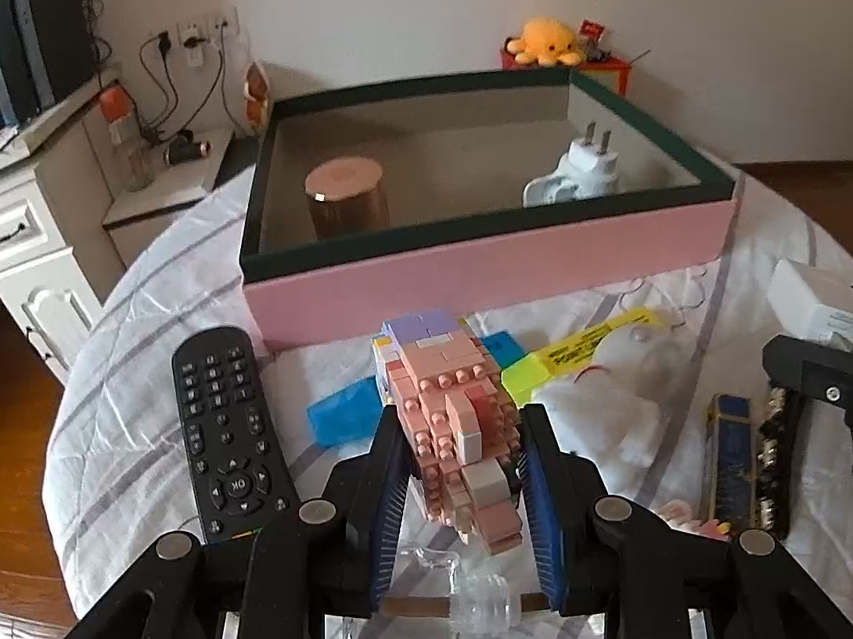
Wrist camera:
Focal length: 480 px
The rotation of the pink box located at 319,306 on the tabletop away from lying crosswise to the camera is 12 deg.
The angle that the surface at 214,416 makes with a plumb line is 87 deg.
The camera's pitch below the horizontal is 45 deg.
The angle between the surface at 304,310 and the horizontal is 88 deg.
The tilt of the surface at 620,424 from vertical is 65 deg.
